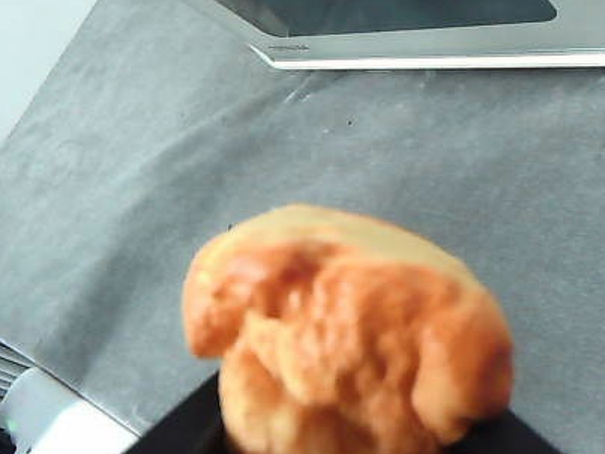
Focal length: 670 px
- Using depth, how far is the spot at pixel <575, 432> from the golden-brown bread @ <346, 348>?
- 25.8 cm.
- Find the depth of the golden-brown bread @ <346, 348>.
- 8.2 cm.
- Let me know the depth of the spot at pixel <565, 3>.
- 32.3 cm.
